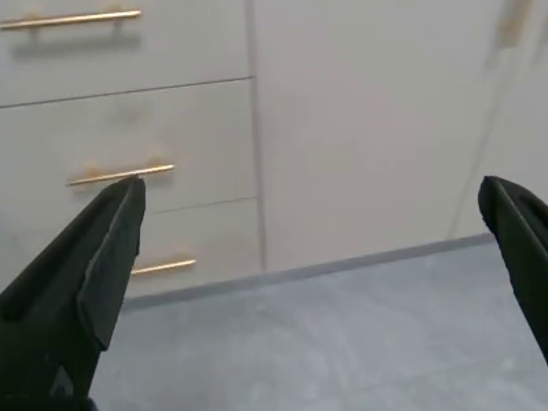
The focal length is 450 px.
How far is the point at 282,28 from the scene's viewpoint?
0.561 metres

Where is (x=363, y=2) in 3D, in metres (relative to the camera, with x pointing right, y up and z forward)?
(0.113, 0.256, 0.557)

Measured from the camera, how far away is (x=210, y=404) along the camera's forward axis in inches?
32.73

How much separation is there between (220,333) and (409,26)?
0.666m

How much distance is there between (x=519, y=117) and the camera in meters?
0.791

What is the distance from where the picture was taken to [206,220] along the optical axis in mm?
771

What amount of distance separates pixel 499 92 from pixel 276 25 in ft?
1.364

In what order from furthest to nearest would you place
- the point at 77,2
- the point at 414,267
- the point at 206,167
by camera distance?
the point at 414,267 > the point at 206,167 > the point at 77,2

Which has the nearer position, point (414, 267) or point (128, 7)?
point (128, 7)

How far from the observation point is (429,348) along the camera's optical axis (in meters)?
0.908

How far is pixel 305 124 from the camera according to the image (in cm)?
67.9

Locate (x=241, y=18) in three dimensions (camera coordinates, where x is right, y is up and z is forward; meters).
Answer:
(-0.040, 0.226, 0.539)

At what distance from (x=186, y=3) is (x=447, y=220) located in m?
0.703

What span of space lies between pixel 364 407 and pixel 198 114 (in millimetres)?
608

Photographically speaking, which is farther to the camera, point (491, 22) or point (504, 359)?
point (504, 359)

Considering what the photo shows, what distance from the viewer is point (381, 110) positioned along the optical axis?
69.7 cm

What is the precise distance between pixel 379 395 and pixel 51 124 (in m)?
0.724

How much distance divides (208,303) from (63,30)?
62.5 cm

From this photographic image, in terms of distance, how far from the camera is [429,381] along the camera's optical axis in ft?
2.842

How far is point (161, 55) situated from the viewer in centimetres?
55.1

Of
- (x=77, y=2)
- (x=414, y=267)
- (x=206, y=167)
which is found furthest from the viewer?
(x=414, y=267)

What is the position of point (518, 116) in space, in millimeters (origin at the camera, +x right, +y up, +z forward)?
(437, 160, 787)

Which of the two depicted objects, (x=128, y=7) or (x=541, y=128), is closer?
(x=128, y=7)
